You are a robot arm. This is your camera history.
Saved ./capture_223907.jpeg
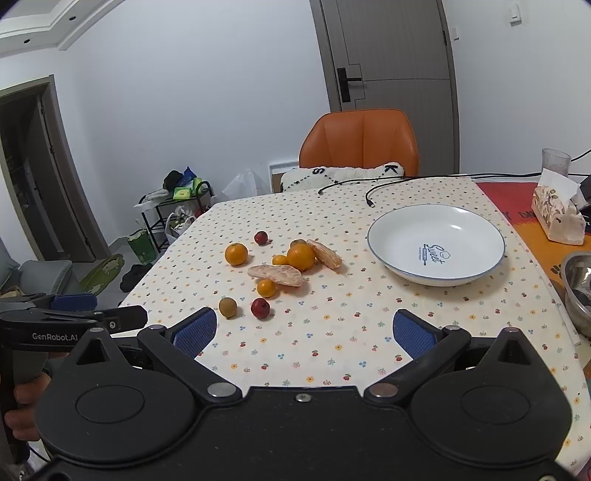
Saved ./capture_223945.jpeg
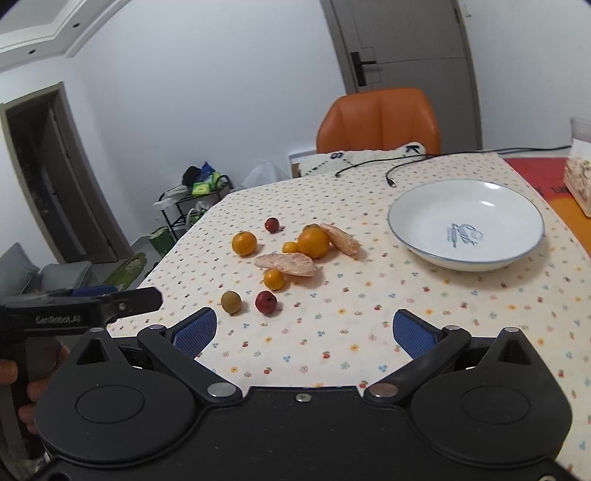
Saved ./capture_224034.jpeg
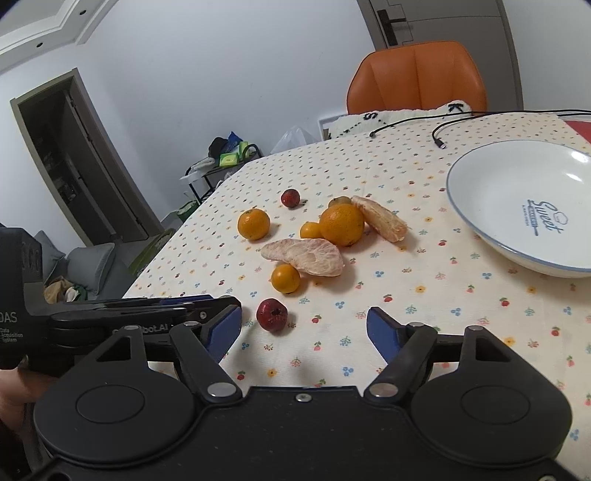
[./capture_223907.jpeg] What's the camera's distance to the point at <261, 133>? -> 184.9 centimetres
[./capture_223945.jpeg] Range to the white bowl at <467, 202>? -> 35.9 centimetres
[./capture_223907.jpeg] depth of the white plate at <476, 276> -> 28.1 centimetres
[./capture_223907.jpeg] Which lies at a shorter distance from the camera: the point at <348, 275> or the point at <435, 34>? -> the point at <348, 275>
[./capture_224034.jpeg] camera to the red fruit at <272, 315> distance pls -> 20.7 centimetres
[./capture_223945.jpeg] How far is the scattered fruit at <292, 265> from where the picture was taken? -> 33.3 centimetres
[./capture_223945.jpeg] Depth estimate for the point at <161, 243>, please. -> 213.5 centimetres
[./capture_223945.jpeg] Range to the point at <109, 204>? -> 229.6 centimetres
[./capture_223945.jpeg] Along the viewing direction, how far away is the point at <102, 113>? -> 190.7 centimetres
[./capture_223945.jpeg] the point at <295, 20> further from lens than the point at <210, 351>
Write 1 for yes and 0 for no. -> 1
